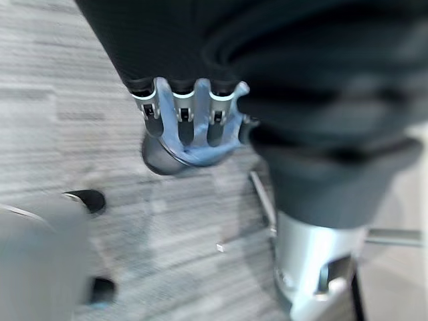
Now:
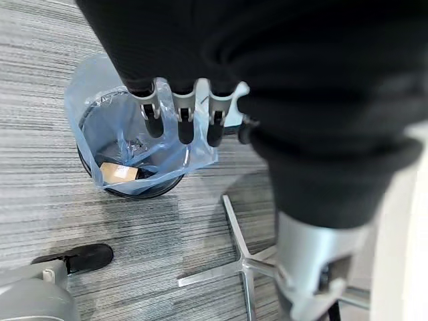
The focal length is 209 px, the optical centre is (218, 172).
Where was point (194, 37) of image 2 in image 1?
on the gripper
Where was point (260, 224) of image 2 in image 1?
hidden
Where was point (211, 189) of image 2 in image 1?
[240, 166]
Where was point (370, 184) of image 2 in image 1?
on the gripper
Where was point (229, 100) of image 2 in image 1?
on the gripper
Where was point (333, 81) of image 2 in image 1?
on the gripper
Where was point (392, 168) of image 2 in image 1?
on the gripper
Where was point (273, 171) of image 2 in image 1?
on the gripper
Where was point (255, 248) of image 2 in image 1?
hidden
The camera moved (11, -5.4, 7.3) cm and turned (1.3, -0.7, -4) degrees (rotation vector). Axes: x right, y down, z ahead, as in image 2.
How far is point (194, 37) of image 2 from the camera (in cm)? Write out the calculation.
In image 1: it moves with the camera, so can't triangulate
Depth ~ 6.4 cm
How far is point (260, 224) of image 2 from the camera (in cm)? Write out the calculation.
In image 1: hidden, so can't triangulate
Depth ~ 76.5 cm
